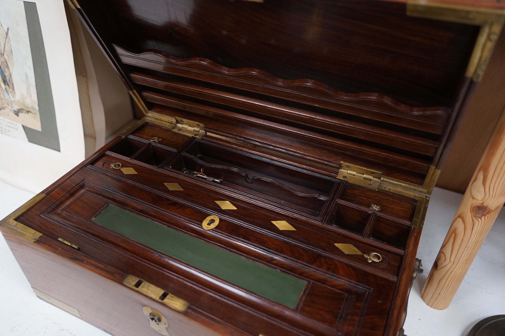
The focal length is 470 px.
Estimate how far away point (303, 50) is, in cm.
49.1
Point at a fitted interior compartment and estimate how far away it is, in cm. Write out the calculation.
Location: (256, 176)
Edge pixels: (180, 155), (327, 197)
Size in the image = sqrt((327 - 180)^2 + (197 - 155)^2) = 153 px
Actual size ≈ 20.5 cm
Depth = focal length * actual size / size in the image = 470 * 20.5 / 153 = 63.0 cm
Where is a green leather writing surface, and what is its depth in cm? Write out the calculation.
Location: (205, 256)
Edge pixels: (99, 213), (299, 295)
Size in the image = sqrt((299 - 99)^2 + (295 - 213)^2) = 216 px
Actual size ≈ 23.1 cm
Depth = focal length * actual size / size in the image = 470 * 23.1 / 216 = 50.3 cm
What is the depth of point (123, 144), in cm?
65.1
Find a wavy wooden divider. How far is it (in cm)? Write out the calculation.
Location: (293, 91)
Edge pixels: (116, 50), (444, 124)
Size in the image = sqrt((444 - 116)^2 + (124 - 50)^2) = 336 px
Actual size ≈ 36.5 cm
Depth = focal length * actual size / size in the image = 470 * 36.5 / 336 = 51.1 cm
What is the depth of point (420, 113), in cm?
46.8
